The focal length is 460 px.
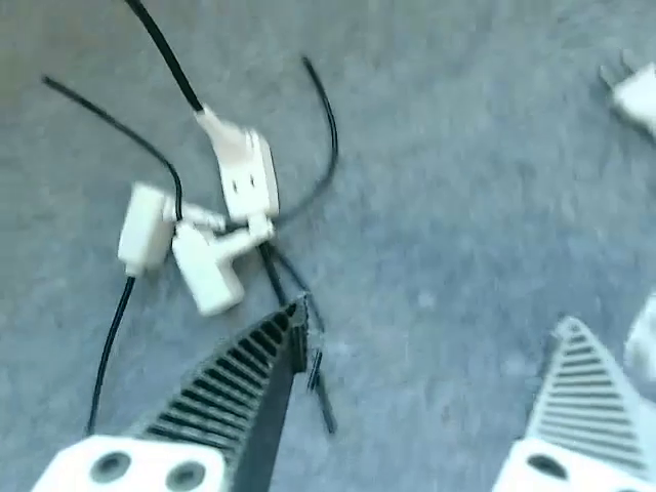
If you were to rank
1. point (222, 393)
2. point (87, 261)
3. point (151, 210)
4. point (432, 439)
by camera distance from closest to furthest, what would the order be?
point (222, 393)
point (432, 439)
point (151, 210)
point (87, 261)

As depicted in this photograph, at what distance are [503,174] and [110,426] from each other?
0.991 feet

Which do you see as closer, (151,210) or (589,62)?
(589,62)

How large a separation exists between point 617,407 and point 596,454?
0.51 inches

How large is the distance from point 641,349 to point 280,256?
0.200 meters

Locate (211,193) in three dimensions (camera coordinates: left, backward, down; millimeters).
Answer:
(79, -321, -38)

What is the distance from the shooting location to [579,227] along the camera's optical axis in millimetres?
245

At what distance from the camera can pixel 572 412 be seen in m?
0.087

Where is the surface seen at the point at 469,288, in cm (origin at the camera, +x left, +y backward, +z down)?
(-8.0, -25.8, 2.3)

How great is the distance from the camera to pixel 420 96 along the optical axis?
28.4 centimetres

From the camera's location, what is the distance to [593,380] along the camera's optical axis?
9.3cm

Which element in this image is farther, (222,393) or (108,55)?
(108,55)

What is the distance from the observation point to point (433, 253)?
0.267m

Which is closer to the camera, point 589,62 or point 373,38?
point 589,62

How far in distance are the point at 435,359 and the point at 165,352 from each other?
0.178 metres

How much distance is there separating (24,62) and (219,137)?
25.8 centimetres

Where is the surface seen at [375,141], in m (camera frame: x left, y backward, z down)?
(-0.031, -0.289, -0.066)

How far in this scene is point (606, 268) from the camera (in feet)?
0.781

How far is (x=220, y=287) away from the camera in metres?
0.268

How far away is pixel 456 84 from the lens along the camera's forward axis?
278 millimetres

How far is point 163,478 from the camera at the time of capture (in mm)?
71

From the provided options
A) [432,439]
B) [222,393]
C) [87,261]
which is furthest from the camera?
[87,261]

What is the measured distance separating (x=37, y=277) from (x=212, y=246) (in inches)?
7.20
